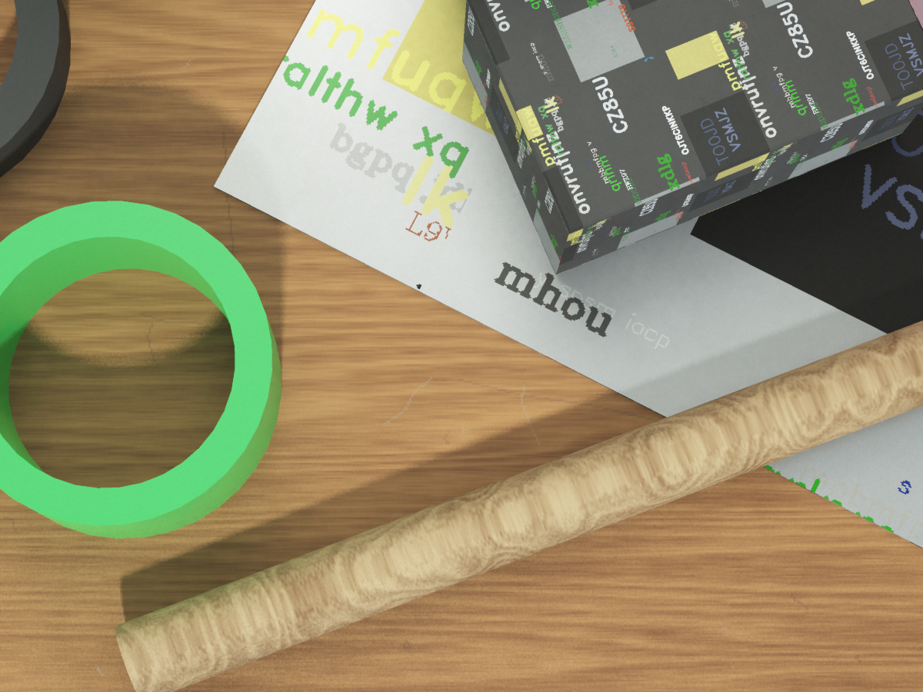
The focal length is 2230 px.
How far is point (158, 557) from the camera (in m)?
0.703
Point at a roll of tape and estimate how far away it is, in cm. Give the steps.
Pixel: (186, 258)
Endpoints: (140, 204), (140, 537)
Size in pixels = 537 - 204 = 333 px
Physical size: about 10.3 cm
Depth = focal length * physical size / size in pixels = 2230 * 10.3 / 333 = 69.0 cm
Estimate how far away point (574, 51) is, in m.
0.665
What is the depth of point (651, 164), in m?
0.660
